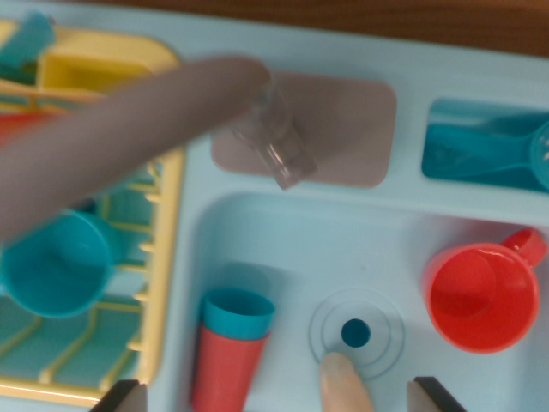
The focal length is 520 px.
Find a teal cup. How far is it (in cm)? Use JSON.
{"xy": [57, 268], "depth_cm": 31.2}
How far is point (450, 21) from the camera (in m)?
0.351
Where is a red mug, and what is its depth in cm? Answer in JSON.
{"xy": [481, 289], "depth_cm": 31.8}
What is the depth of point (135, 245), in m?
0.320
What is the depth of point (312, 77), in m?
0.243
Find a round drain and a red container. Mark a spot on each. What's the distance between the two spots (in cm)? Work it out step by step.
Round drain: pixel (357, 324), depth ≈ 32.8 cm
Red container: pixel (227, 364), depth ≈ 29.2 cm
Difference across the image ≈ 7.9 cm
Depth difference = 32.8 - 29.2 = 3.6 cm
Straight-line distance = √(difference across the image² + depth difference²) = √(7.9² + 3.6²) = 8.7 cm
